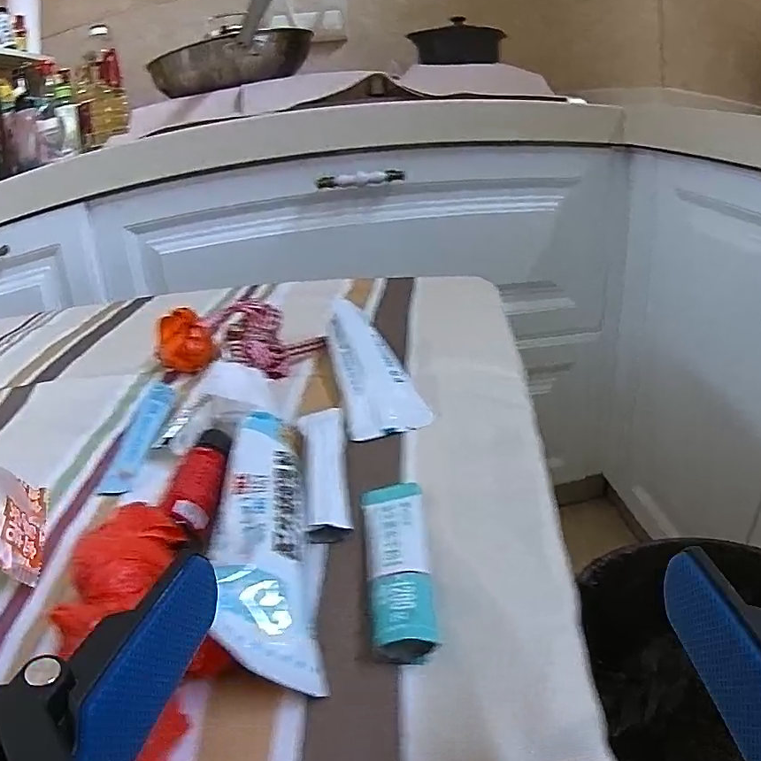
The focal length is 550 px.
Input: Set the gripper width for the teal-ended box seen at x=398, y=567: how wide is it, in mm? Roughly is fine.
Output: 20 millimetres
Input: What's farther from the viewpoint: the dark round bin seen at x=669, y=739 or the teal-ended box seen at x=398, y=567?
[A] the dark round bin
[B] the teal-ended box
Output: A
